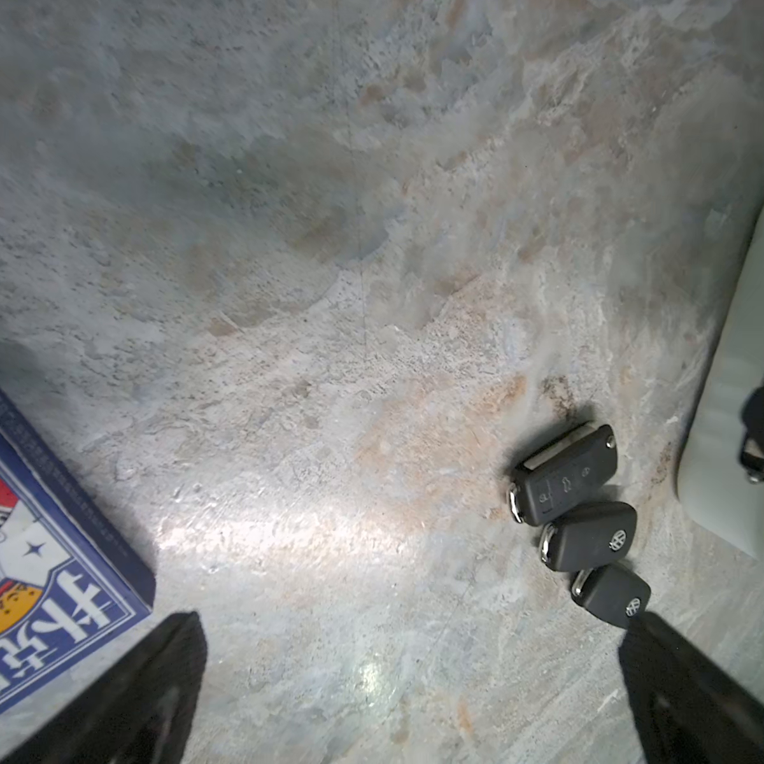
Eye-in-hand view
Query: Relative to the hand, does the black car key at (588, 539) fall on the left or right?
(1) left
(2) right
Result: 2
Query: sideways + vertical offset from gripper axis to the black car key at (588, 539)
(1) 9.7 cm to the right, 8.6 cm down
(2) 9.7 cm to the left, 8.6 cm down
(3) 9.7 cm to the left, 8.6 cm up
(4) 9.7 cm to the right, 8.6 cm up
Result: 1
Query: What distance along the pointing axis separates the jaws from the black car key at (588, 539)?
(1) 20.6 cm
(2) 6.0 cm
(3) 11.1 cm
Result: 3
